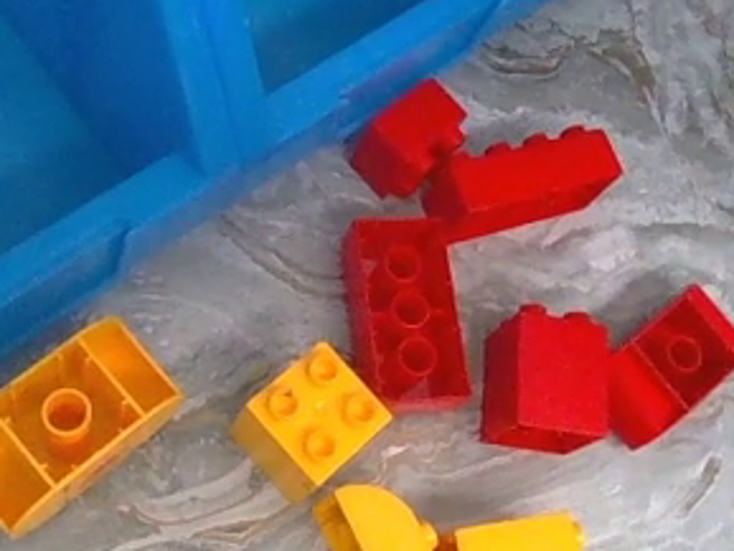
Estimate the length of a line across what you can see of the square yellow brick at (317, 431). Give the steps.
True size ≈ 3.1 cm
Endpoints: (273, 382), (344, 461)
Size in the image = √((344 − 273)² + (461 − 382)²) = 106 px
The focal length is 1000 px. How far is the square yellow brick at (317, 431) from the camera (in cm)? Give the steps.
Depth = focal length × true size / size in the image = 1000 × 3.1 / 106 = 29.2 cm
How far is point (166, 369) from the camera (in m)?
0.326
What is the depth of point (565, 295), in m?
0.368
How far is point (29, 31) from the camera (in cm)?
33.9
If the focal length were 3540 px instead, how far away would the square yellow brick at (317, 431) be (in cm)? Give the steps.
Depth = focal length × true size / size in the image = 3540 × 3.1 / 106 = 103.5 cm
